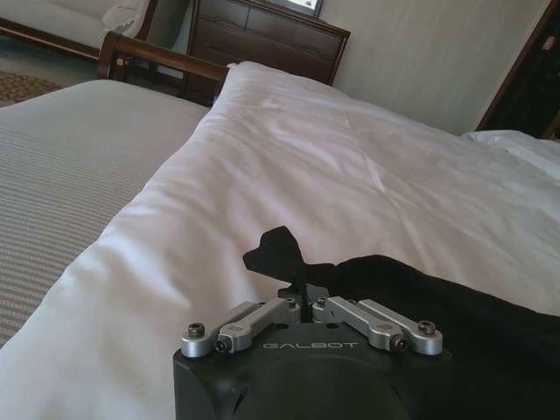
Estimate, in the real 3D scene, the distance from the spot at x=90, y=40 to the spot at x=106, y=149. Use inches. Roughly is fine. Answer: 87
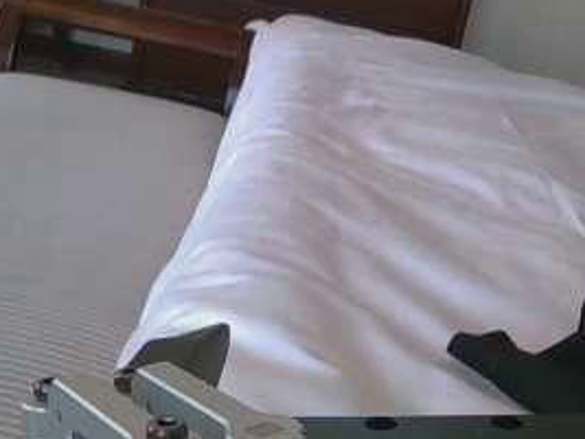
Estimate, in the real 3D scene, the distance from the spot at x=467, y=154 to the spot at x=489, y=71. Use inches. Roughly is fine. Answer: 23
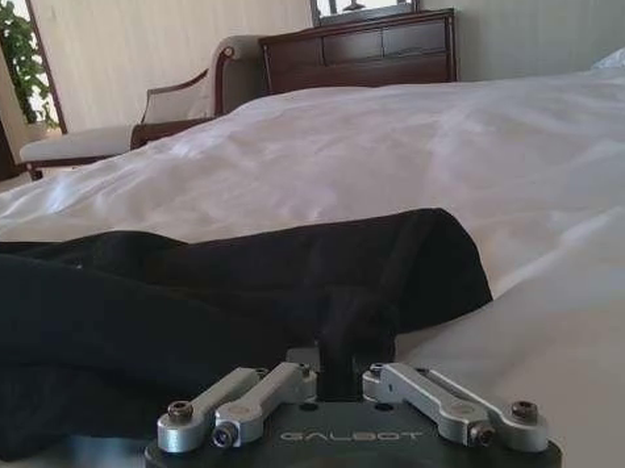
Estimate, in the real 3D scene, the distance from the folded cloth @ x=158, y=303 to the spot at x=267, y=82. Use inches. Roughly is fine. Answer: 126
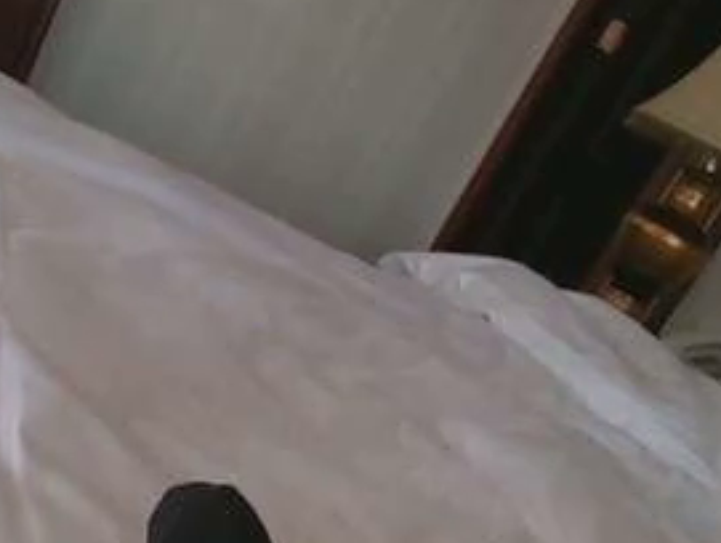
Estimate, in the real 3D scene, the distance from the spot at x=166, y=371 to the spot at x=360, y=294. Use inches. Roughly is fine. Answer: 24
